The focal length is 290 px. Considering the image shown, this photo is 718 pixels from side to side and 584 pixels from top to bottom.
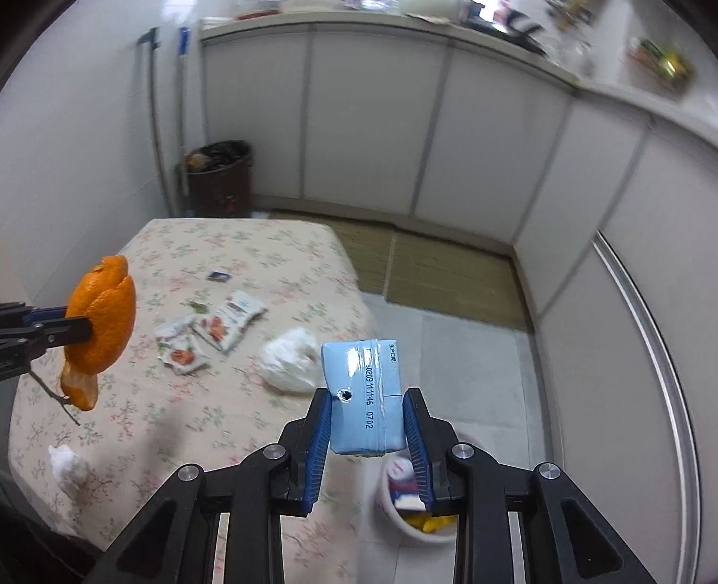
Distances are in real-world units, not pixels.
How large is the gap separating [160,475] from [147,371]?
5.97 inches

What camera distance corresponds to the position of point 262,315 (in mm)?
414

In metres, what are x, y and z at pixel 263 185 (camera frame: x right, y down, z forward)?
(-0.354, -0.401, 0.999)

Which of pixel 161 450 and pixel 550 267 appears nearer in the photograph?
pixel 161 450

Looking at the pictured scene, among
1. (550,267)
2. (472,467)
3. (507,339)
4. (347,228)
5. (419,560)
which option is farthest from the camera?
(347,228)

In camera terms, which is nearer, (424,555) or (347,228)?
(424,555)

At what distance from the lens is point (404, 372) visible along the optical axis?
2.170 feet

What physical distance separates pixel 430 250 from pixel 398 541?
888 millimetres

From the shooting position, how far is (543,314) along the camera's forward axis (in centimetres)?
69.1

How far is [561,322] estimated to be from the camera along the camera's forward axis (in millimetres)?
595

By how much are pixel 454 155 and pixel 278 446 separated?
93.6 cm

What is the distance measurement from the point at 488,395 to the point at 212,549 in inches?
27.85

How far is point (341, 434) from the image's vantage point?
0.11 meters

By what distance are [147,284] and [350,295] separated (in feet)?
1.25

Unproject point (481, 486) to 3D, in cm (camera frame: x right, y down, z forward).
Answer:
(3.1, 4.8, 5.7)

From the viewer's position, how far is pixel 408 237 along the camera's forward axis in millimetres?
1054

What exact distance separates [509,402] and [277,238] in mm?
656

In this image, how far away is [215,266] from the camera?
478 mm

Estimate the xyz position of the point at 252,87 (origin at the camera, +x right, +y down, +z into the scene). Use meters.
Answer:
(-0.347, -0.675, 0.736)

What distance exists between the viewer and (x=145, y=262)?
46.6 cm

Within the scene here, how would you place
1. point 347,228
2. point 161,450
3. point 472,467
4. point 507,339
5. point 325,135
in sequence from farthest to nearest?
1. point 347,228
2. point 325,135
3. point 507,339
4. point 161,450
5. point 472,467

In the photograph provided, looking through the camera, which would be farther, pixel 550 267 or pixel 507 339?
pixel 507 339

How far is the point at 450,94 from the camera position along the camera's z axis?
0.68 metres
